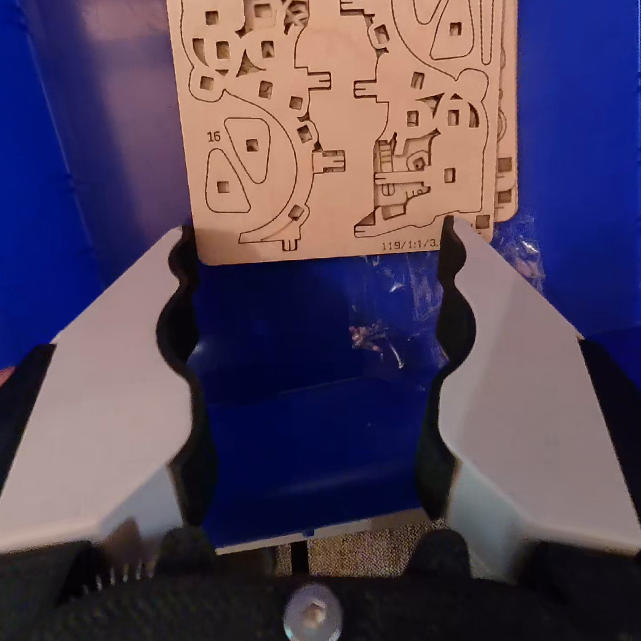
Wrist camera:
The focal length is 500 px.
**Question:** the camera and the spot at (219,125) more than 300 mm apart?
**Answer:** No.

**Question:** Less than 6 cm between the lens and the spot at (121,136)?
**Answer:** No.

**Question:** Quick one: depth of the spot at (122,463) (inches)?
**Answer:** ~2.8 in.

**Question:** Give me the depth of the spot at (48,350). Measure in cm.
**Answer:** ~9.0 cm.

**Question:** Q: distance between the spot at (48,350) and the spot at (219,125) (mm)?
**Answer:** ~78 mm.

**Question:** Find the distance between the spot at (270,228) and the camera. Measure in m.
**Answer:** ~0.146 m.

